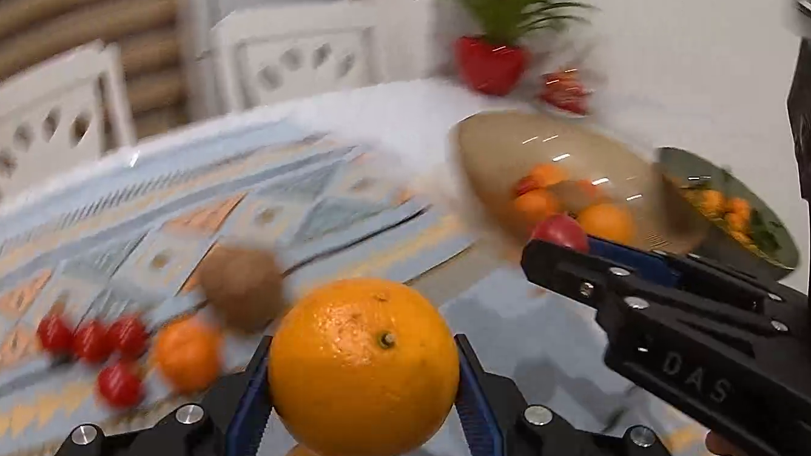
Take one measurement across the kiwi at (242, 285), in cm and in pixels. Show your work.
Real size: about 5.0 cm
Edges: (213, 311), (275, 257)
Apparent size = sqrt((275 - 213)^2 + (311 - 257)^2) = 82 px
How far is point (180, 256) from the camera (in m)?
0.281
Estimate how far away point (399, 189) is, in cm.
35.8
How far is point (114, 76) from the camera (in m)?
0.513
